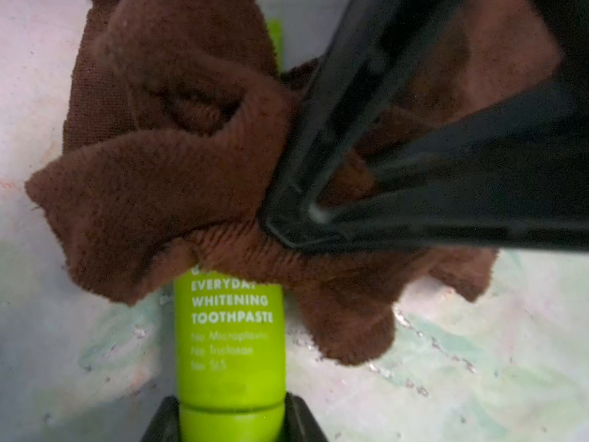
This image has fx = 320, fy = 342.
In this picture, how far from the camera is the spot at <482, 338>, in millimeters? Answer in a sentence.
The spot at <482, 338> appears at a camera distance of 124 mm.
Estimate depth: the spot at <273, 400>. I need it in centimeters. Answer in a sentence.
The spot at <273, 400> is at a depth of 8.6 cm.
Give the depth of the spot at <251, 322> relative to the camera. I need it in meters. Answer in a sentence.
Measured from the camera, the spot at <251, 322> is 0.084 m away.
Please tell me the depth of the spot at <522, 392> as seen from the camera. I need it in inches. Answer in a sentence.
The camera sees the spot at <522, 392> at a depth of 4.9 in.
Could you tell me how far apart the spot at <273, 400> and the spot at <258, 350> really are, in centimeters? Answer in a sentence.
The actual distance between the spot at <273, 400> and the spot at <258, 350> is close to 1.3 cm.
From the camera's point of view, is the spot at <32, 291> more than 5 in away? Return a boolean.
False
